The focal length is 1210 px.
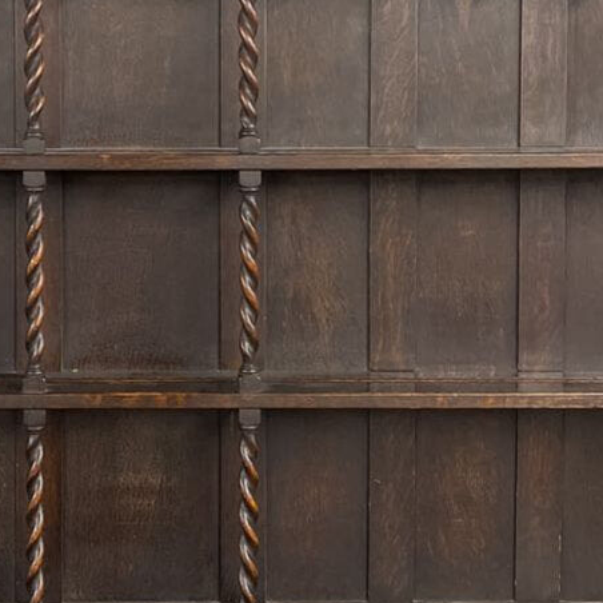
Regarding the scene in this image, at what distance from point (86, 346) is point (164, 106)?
1.27ft

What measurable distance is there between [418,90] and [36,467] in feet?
2.62

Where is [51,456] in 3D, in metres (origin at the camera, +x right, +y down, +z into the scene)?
(-0.38, 0.24, 1.86)

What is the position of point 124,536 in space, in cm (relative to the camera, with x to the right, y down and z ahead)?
(-27, 36, 189)

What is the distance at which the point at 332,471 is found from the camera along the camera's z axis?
6.32 ft

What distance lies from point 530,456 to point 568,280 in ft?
0.91

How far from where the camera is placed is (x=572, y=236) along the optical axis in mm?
1912

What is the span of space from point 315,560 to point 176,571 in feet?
0.71

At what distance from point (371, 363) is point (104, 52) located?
63 centimetres

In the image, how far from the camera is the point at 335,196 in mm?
1862

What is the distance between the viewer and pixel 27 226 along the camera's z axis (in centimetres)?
168

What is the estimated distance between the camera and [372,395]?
69.2 inches

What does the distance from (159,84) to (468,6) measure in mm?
485

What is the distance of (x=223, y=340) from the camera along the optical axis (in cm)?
186

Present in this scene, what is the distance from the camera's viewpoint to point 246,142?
1.68 meters

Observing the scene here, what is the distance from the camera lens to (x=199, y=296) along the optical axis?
1854 mm

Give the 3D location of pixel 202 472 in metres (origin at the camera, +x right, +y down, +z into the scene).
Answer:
(-0.15, 0.26, 1.89)

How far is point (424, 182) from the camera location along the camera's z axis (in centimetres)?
188
